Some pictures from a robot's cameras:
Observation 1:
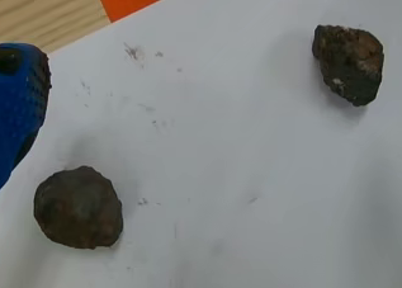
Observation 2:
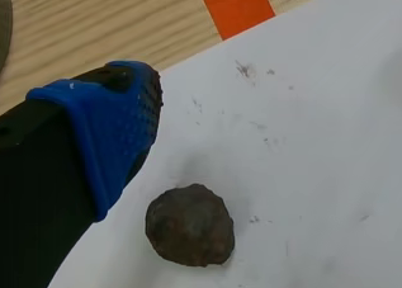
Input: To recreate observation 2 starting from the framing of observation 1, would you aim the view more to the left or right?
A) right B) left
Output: B
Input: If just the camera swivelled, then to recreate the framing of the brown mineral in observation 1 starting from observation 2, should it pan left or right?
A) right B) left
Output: A
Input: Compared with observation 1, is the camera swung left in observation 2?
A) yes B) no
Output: A
